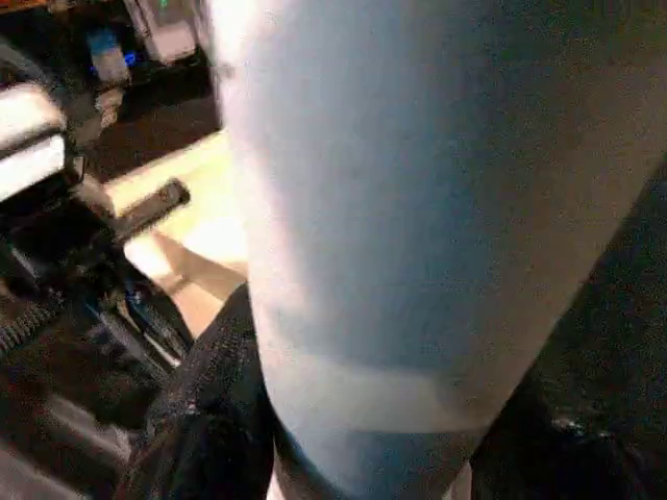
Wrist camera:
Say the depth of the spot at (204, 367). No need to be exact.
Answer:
7 centimetres
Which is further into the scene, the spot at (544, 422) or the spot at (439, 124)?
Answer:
the spot at (544, 422)
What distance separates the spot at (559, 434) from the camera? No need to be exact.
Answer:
7 centimetres
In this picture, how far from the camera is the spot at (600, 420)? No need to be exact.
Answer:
7 centimetres
